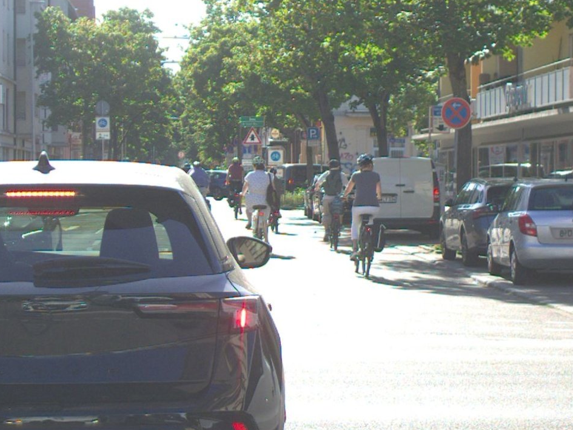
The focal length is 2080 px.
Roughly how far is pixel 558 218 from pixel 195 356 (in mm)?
22756

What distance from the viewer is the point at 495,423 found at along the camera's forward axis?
12.3m

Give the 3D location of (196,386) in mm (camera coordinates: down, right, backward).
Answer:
(579, -309, -7080)

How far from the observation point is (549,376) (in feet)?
49.6

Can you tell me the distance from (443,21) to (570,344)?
2125cm

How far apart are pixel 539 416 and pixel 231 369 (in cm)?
594

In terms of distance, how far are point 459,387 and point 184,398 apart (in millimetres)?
7298

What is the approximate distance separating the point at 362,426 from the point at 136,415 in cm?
517

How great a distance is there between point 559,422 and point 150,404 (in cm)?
583

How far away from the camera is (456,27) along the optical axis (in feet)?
130

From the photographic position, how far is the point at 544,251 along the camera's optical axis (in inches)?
1162

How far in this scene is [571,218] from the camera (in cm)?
2944

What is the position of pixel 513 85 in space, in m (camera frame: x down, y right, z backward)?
(-4.38, 7.76, -71.42)

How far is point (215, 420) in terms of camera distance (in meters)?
7.20

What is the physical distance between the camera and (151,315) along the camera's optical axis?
7065mm

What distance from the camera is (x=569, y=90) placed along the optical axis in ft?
191

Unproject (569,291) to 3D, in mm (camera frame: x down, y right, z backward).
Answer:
(1023, 3808, -28244)

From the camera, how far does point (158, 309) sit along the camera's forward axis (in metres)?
7.21
